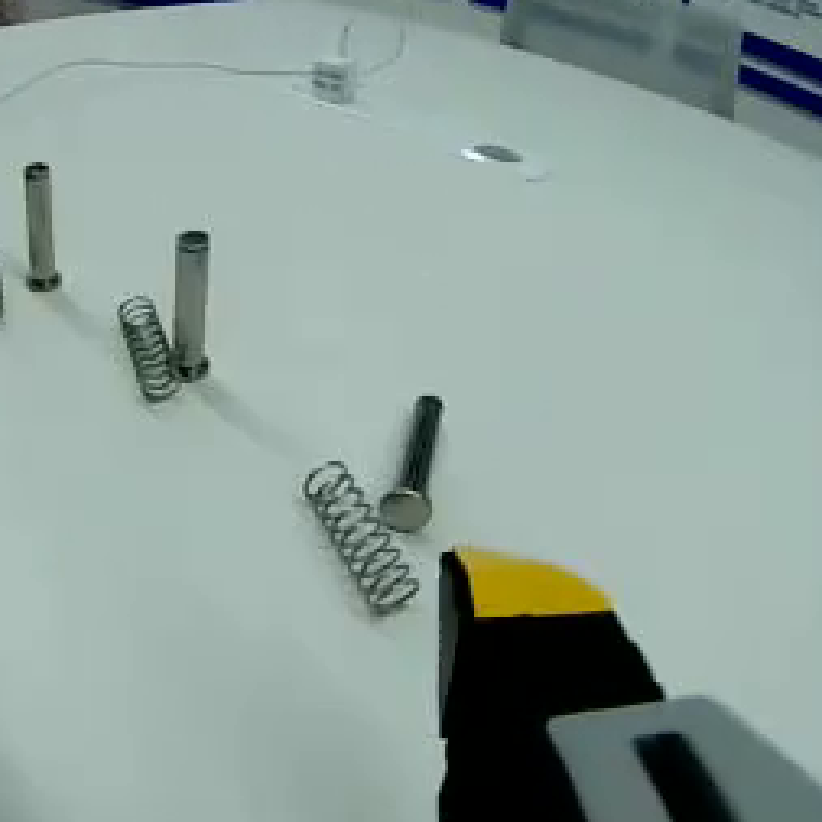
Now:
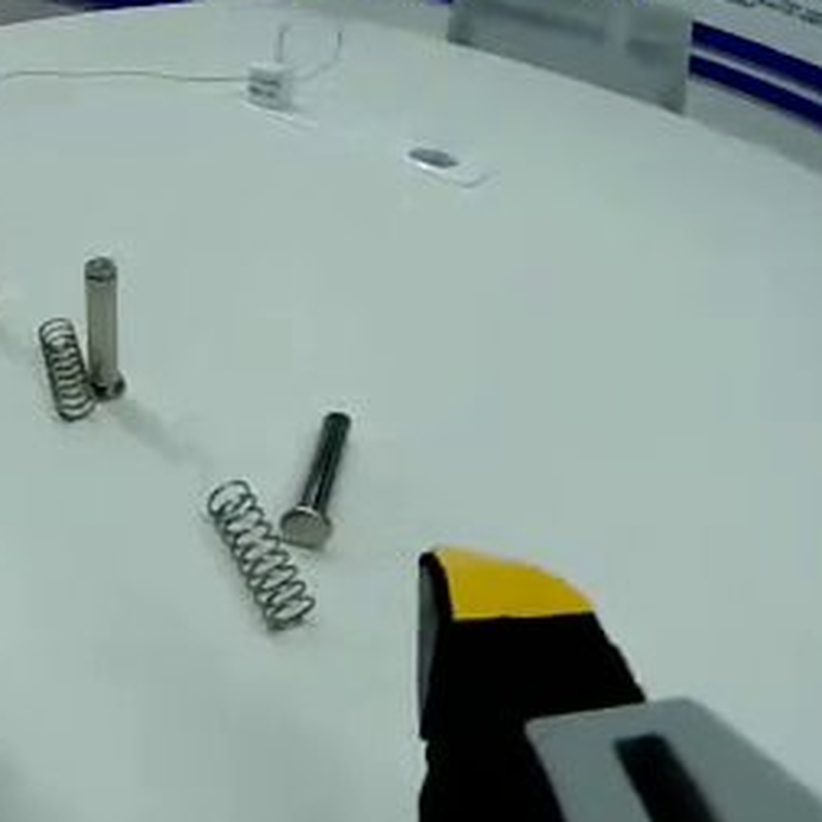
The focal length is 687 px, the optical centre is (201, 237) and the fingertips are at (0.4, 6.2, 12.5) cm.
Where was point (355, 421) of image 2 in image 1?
[444, 405]
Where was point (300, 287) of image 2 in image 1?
[376, 274]
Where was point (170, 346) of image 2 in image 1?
[250, 329]
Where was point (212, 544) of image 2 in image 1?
[309, 527]
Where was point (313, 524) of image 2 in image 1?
[415, 506]
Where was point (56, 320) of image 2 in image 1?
[137, 298]
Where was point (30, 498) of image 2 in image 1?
[108, 480]
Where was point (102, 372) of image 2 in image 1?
[187, 351]
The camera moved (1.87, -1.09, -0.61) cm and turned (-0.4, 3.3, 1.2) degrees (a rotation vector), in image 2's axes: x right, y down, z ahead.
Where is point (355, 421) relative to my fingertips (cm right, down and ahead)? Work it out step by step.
Same point in image 1: (444, 405)
Lens distortion: too large to triangulate
Depth ≈ 26.3 cm
Right of the camera ≈ 6.2 cm
Down from the camera ≈ 7.4 cm
From the fingertips = (right, down, depth) - fingertips = (6.2, 7.4, 26.3) - (0.4, 6.2, 12.5) = (5.8, 1.2, 13.8) cm
Between the fingers? no
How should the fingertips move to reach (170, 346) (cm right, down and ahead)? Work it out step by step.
Same point in image 1: (250, 329)
Lens distortion: small
Without the rotation = (250, 329) rotated by (0.4, -3.3, -1.2) degrees = (212, 323)
Shift in x = 212 - 170 = 42 px
Pixels from centre = 212 - 201 = 11 px
Depth = (focal length * move right - pixels from centre * move ahead) / shift = (687 * 1.87 - 11 * (-0.61)) / 42 = (1284.69 - (-6.71)) / 42 = 1291.4 / 42 = 30.7 cm
Right of the camera = (x - centre x) * depth / focal length = (170 - 201) * 30.7 / 687 = -1.4 cm
Down from the camera = (y - centre y) * depth / focal length = (346 - 237) * 30.7 / 687 = 4.9 cm
From the fingertips = (right, down, depth) - fingertips = (-1.4, 4.9, 30.7) - (0.4, 6.2, 12.5) = (-1.8, -1.3, 18.2) cm
Between the fingers? no
